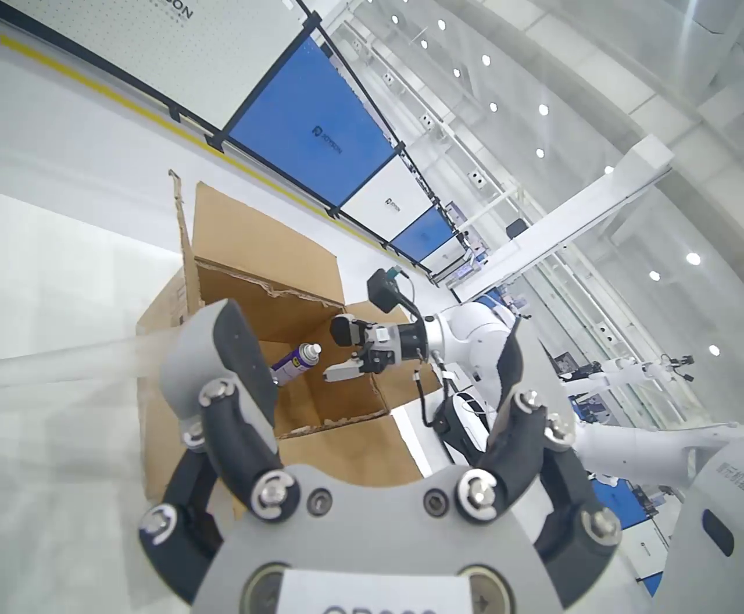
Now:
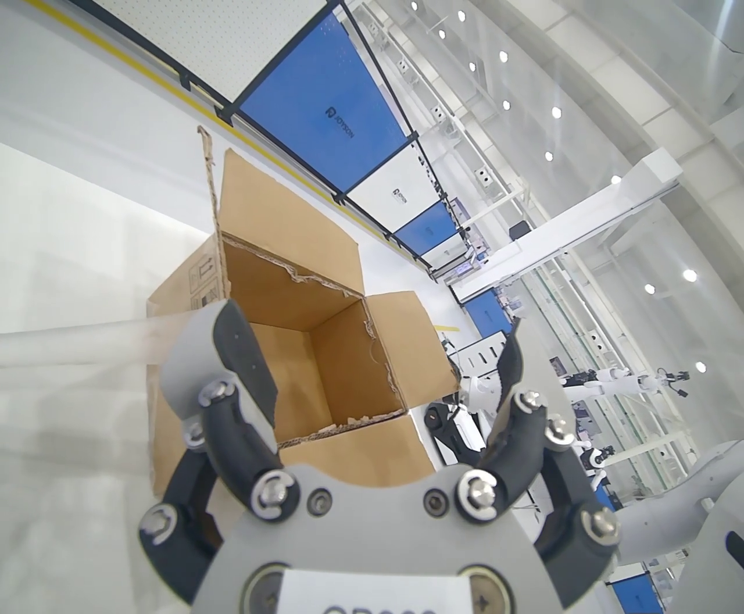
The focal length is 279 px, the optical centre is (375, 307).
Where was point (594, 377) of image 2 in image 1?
[598, 368]
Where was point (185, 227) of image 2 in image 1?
[168, 253]
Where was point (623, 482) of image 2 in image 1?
[646, 474]
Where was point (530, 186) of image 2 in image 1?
[524, 184]
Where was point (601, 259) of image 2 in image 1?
[603, 249]
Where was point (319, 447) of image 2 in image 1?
[293, 446]
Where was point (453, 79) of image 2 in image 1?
[439, 87]
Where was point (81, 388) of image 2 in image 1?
[77, 406]
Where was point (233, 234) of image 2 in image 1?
[207, 258]
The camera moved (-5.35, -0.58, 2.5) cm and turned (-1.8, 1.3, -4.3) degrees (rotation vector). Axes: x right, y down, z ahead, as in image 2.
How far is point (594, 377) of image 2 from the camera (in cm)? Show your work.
Match in image 1: (598, 368)
Lens distortion: too large to triangulate
Depth by eye: about 193.8 cm
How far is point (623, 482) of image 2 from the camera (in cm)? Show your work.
Match in image 1: (646, 474)
Lens distortion: too large to triangulate
Depth by eye: about 533.8 cm
